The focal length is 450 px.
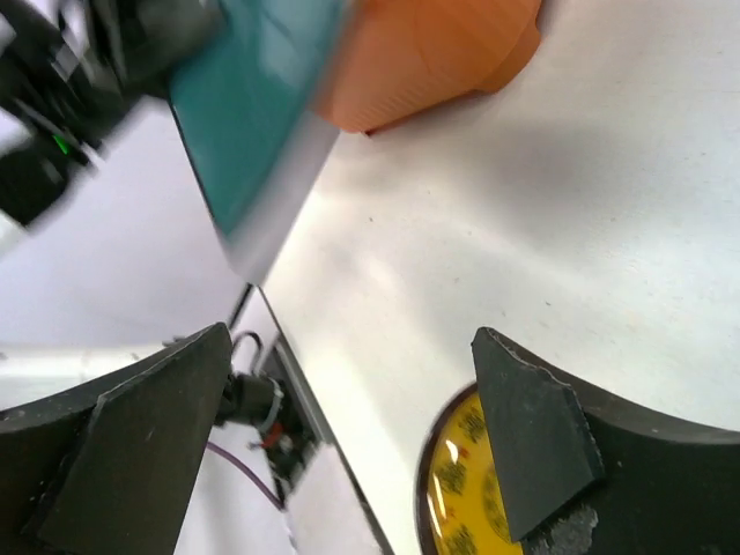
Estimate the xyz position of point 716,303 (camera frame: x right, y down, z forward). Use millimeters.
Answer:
(178, 10, 230)

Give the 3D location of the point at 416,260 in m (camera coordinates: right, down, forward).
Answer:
(0.047, -0.024, 0.460)

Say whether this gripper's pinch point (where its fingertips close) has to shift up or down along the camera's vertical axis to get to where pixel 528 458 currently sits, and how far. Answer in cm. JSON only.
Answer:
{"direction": "down", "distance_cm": 2.1}

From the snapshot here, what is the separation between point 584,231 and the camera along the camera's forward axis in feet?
1.014

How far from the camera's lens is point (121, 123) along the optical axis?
361 millimetres

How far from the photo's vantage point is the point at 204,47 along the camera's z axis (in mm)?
257

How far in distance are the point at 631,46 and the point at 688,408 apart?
10.33 inches

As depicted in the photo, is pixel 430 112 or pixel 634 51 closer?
pixel 634 51

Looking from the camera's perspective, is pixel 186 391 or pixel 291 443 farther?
pixel 291 443

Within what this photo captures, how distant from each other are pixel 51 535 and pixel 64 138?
1.218 ft

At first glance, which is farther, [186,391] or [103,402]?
[186,391]

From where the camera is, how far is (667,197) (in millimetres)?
270

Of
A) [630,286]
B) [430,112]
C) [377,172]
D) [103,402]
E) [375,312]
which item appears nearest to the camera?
[103,402]

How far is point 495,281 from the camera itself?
1.187 ft

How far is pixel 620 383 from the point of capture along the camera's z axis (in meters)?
0.255

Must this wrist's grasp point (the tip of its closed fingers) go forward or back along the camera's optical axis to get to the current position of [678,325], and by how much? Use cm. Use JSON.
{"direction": "forward", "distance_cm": 9.2}

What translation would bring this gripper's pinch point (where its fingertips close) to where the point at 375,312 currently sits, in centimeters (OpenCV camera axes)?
(1.2, 1.4, 34.0)

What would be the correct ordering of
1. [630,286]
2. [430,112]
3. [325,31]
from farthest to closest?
[430,112] → [630,286] → [325,31]

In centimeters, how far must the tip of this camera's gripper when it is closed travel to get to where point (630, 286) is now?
20.3

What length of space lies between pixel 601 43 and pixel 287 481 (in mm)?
525

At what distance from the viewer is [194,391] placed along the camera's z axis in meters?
0.119

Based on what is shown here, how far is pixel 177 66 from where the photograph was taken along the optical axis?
10.73 inches

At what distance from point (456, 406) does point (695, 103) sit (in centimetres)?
25.0

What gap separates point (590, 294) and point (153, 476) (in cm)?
27.2

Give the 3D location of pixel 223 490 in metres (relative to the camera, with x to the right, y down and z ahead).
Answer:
(-0.214, 0.302, 0.657)

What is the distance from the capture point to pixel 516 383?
10.7 cm

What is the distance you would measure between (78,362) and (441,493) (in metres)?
0.387
